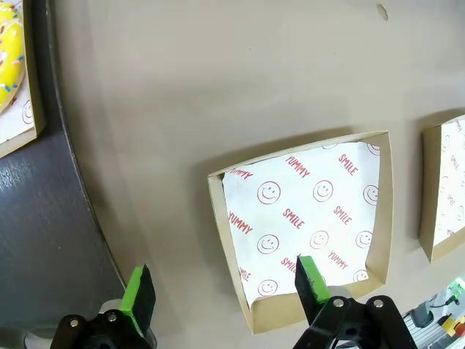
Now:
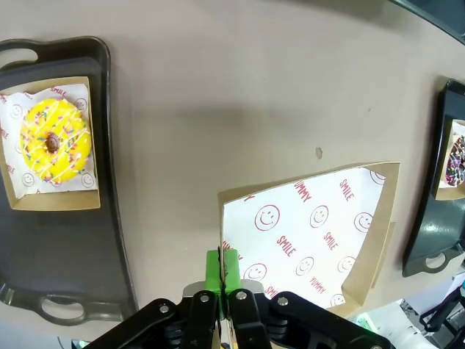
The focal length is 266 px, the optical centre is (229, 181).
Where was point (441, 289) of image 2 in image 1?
out of view
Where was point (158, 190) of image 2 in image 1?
[144, 101]
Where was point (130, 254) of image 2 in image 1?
[120, 237]
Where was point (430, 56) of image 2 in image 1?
out of view
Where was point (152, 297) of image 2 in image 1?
hidden
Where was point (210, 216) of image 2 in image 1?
[246, 132]
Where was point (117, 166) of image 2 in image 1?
[73, 79]
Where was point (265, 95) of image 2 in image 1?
out of view
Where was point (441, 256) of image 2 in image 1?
out of view
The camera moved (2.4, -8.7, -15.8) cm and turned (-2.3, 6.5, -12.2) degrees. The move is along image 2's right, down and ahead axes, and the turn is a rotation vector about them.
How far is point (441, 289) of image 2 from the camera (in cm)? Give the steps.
Match in image 1: out of view, so can't triangulate
Depth by eye ≈ 138.5 cm
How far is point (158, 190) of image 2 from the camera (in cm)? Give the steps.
Match in image 1: (144, 101)
Lens distortion: too large to triangulate
Depth by eye ≈ 32.1 cm
